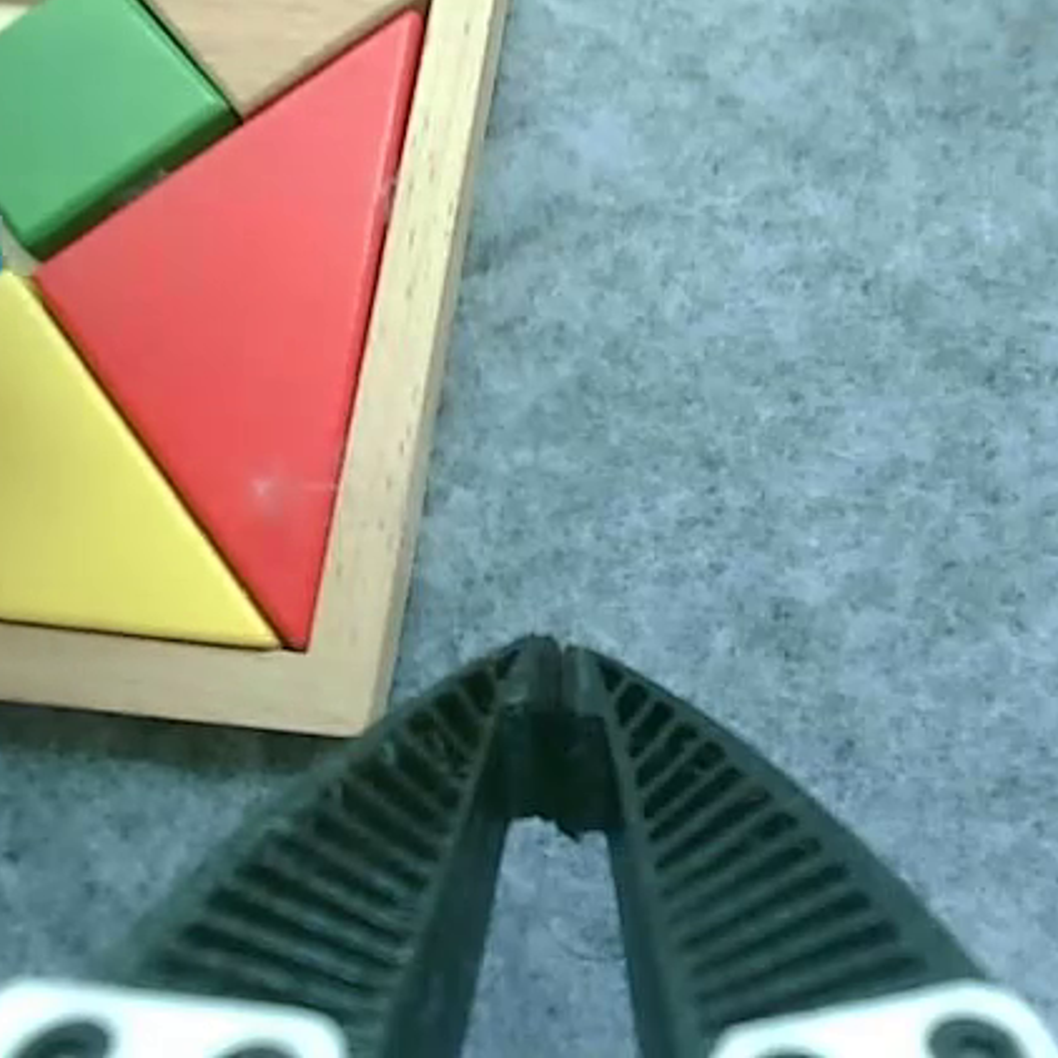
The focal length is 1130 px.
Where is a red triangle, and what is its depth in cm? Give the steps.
Pixel: (211, 304)
Edges: (41, 270), (364, 331)
Apparent size = √((364 - 41)² + (331 - 270)²) = 329 px
Actual size ≈ 4.6 cm
Distance from the camera = focal length × actual size / apparent size = 1130 × 4.6 / 329 = 15.8 cm
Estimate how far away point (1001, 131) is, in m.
0.17
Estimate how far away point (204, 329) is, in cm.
15.4
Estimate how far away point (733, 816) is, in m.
0.10
